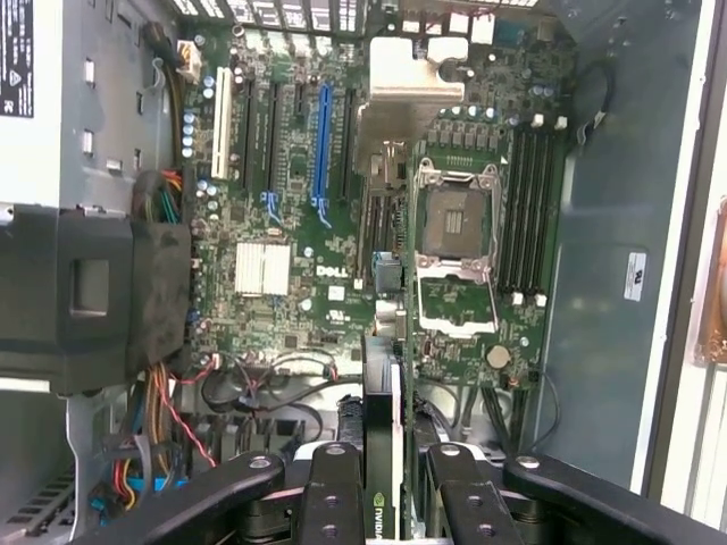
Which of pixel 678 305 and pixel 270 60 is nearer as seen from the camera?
pixel 678 305

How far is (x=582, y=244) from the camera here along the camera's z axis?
350 millimetres

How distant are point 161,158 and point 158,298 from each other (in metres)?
0.12

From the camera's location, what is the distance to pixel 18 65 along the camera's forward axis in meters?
0.22

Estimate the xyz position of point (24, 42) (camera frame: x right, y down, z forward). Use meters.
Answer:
(-0.168, -0.117, 0.220)

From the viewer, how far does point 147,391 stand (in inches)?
12.42

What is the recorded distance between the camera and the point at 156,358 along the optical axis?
1.013 feet

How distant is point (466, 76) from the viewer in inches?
14.52

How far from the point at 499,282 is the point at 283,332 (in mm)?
191

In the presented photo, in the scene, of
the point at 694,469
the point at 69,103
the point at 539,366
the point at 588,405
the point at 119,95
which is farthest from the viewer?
the point at 694,469

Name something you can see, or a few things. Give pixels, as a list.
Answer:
- gpu [383,387]

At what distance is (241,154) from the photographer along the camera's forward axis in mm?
367

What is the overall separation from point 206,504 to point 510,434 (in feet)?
1.28

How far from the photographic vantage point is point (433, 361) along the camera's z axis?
39.4 centimetres

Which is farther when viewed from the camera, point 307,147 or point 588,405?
point 307,147

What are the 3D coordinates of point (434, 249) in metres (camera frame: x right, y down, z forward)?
(0.061, -0.024, 0.382)

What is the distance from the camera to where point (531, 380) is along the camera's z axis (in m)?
0.40

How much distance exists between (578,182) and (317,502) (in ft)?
1.17
